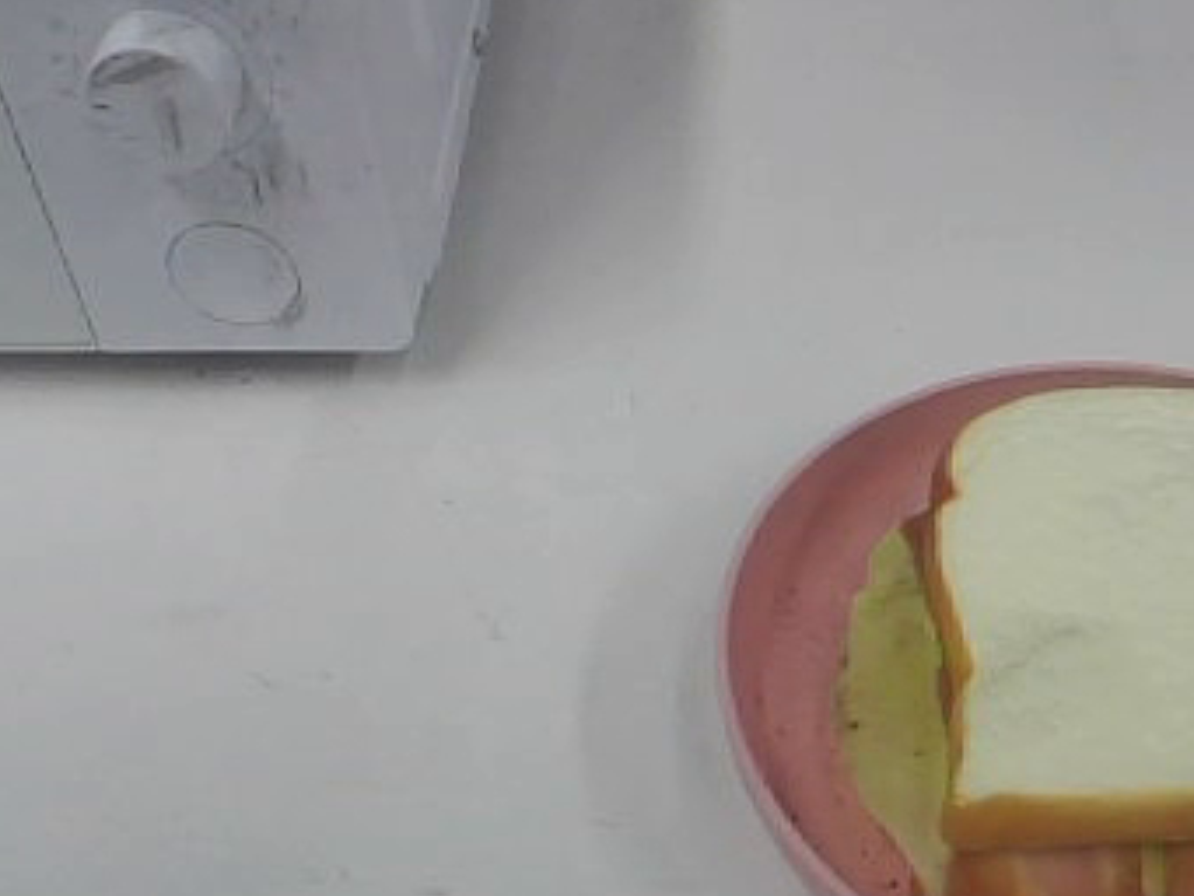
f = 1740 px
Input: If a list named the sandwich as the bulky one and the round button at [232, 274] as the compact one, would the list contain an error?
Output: no
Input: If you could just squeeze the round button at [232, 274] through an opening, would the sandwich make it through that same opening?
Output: no
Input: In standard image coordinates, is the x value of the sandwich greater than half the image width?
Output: yes
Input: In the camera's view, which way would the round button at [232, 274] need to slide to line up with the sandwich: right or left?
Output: right
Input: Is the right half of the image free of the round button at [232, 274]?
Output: yes
